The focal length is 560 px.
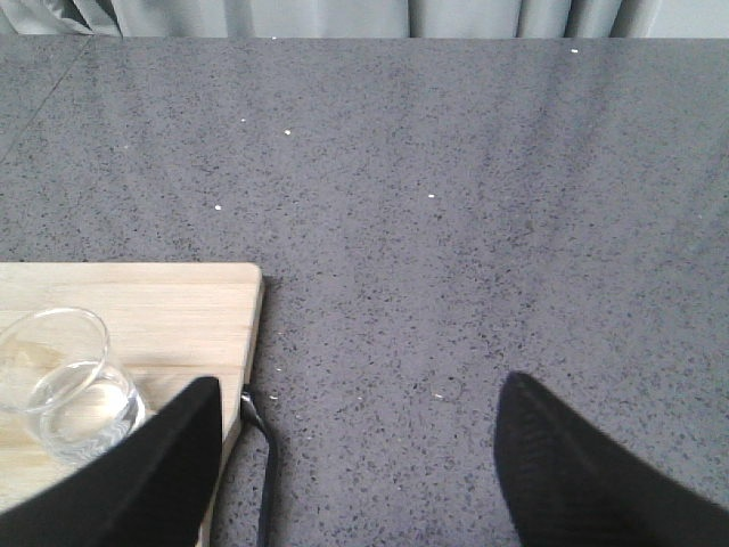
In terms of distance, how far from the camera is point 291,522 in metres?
0.252

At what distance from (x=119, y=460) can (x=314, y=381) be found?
8.79 inches

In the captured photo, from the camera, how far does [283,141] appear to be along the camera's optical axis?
0.453 metres

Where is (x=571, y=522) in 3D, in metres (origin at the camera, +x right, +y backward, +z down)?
(0.030, -0.083, 0.039)

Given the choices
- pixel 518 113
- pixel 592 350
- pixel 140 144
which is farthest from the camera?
pixel 518 113

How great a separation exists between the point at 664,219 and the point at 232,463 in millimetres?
321

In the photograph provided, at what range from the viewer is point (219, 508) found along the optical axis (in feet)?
0.842

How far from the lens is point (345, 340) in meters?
0.320

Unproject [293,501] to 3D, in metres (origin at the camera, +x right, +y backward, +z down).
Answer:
(-0.035, -0.258, 0.111)

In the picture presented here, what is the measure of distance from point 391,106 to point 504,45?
16.2 centimetres

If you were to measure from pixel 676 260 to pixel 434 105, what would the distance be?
0.763 ft

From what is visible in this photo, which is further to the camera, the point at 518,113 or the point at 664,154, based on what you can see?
the point at 518,113

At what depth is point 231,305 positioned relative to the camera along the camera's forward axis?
313mm

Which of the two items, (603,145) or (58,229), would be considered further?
(603,145)

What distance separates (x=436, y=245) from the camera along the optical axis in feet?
1.219

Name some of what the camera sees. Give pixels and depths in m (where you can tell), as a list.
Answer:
- black strap (270,460): 0.259 m
- beaker (68,382)

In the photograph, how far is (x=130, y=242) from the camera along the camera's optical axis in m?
0.373

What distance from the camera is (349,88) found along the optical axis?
0.509 m
